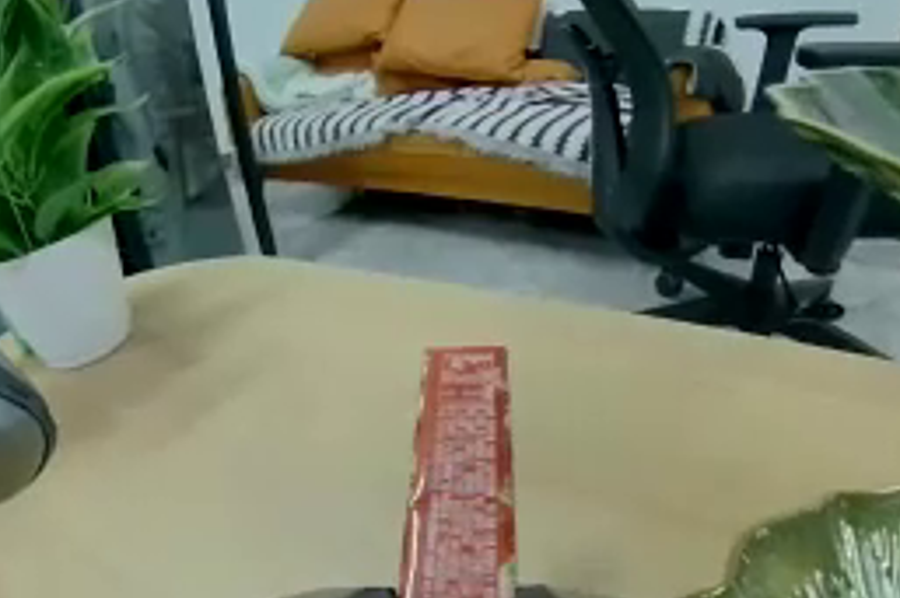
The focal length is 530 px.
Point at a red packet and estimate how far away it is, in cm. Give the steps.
Location: (457, 547)
Edges: (400, 568), (513, 568)
Apparent span = 513 − 400 = 113 px
True span ≈ 2.6 cm
Distance from the camera = focal length × true span ÷ apparent span = 530 × 2.6 ÷ 113 = 12.2 cm
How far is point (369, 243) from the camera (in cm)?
169.0
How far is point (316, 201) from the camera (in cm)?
210.0
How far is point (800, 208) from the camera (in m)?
0.593
